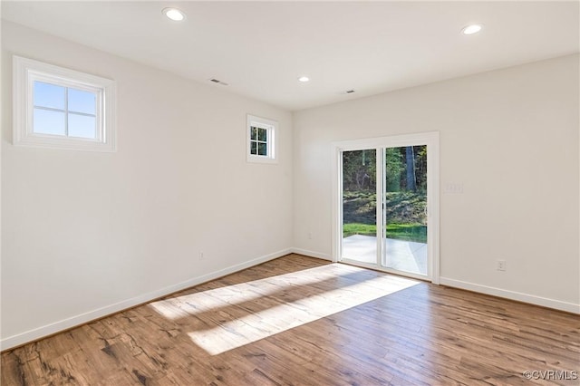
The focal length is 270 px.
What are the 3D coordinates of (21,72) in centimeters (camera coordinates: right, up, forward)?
(-233, 104, 238)

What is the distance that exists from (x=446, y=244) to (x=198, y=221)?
3433mm

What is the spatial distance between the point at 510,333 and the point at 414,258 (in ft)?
5.35

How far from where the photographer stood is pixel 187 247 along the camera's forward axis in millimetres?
3705

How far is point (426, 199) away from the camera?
3.97m

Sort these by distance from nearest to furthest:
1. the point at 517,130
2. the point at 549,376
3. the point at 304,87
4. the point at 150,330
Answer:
the point at 549,376
the point at 150,330
the point at 517,130
the point at 304,87

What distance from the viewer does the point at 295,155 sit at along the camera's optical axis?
5430mm

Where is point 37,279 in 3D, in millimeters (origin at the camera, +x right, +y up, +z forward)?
(-2291, -785, 2494)

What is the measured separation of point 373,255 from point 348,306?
5.22 feet

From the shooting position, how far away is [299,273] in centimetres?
431

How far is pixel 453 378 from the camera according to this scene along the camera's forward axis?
1.98 metres

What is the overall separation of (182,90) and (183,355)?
3056 mm

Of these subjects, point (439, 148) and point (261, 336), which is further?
point (439, 148)

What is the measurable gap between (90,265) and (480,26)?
14.3 ft

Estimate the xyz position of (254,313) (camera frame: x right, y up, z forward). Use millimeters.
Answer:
(-392, -1313, 3006)

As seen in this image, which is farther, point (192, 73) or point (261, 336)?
point (192, 73)

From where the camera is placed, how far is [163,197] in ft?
11.2

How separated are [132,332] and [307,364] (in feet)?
5.59

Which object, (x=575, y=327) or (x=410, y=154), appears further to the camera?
(x=410, y=154)

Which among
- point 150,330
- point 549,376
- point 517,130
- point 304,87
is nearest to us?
point 549,376

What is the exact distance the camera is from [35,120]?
2516mm

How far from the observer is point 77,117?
9.11ft

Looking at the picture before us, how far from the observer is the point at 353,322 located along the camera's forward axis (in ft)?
9.19
